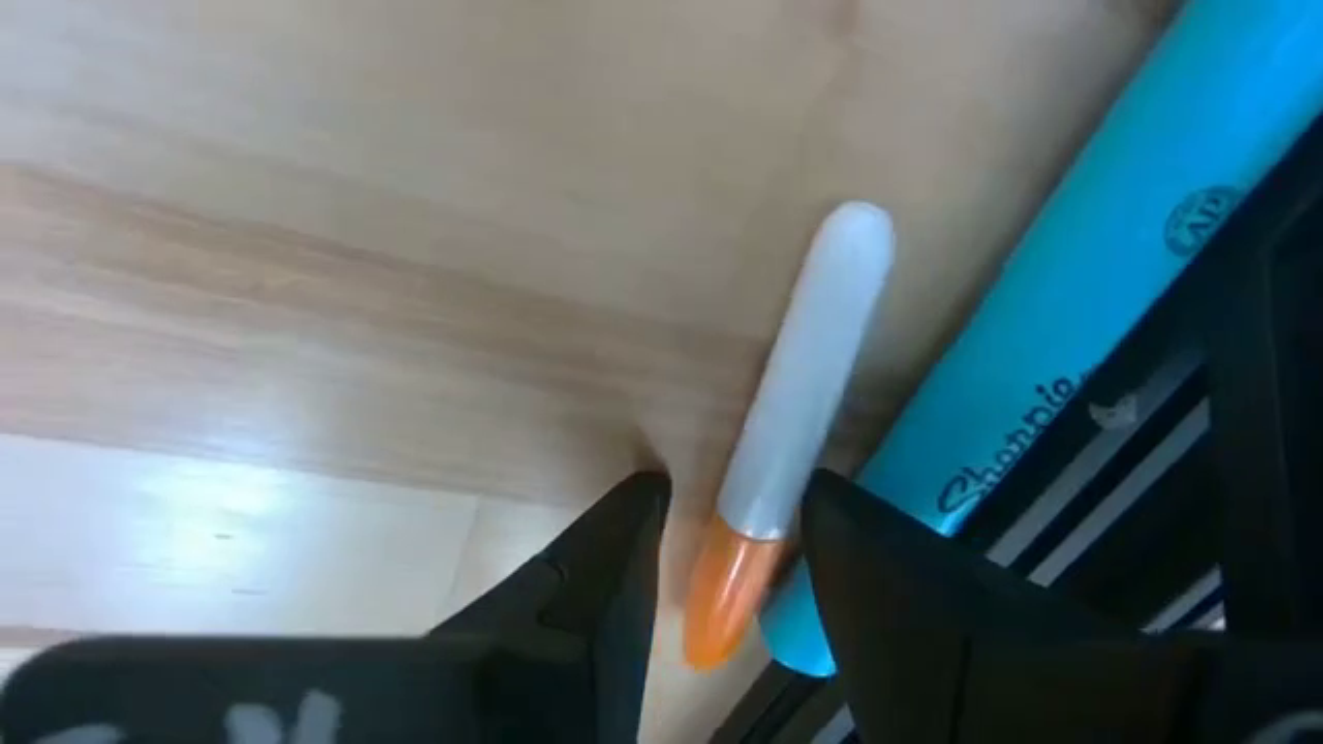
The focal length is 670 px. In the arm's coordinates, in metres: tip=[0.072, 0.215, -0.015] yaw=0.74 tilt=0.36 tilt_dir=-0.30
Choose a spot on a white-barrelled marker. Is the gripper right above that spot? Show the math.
White-barrelled marker: at (796, 422)
Going straight down, the gripper lands at: (730, 489)
Offset right in the image ≈ 0.006 m
Offset up in the image ≈ 0.019 m
Image right, in the arm's axes = (cos(yaw), sin(yaw)) = (cos(0.74), sin(0.74)) = (0.738, 0.674)
Image up, in the arm's axes = (-sin(yaw), cos(yaw)) = (-0.674, 0.738)
Move = offset right * image right + offset up * image up = 0.006 * (0.738, 0.674) + 0.019 * (-0.674, 0.738) = (-0.008, 0.018) m
Target = tip + move = (0.072, 0.215) + (-0.008, 0.018) = (0.064, 0.233) m
Distance to move = sqrt((-0.008)^2 + 0.018^2) = 0.01970 m
Lined up (within 0.02 m)? 0.01970 < 0.02, so yes
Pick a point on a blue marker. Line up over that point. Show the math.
Blue marker: at (1034, 354)
Going straight down, the gripper lands at: (730, 489)
Offset right in the image ≈ 0.033 m
Offset up in the image ≈ 0.032 m
Image right, in the arm's axes = (cos(yaw), sin(yaw)) = (cos(0.74), sin(0.74)) = (0.738, 0.674)
Image up, in the arm's axes = (-sin(yaw), cos(yaw)) = (-0.674, 0.738)
Move = offset right * image right + offset up * image up = 0.033 * (0.738, 0.674) + 0.032 * (-0.674, 0.738) = (0.003, 0.046) m
Target = tip + move = (0.072, 0.215) + (0.003, 0.046) = (0.075, 0.261) m
Distance to move = sqrt(0.003^2 + 0.046^2) = 0.046 m
Lined up before the move (within 0.02 m)? 0.046 >= 0.02, so no
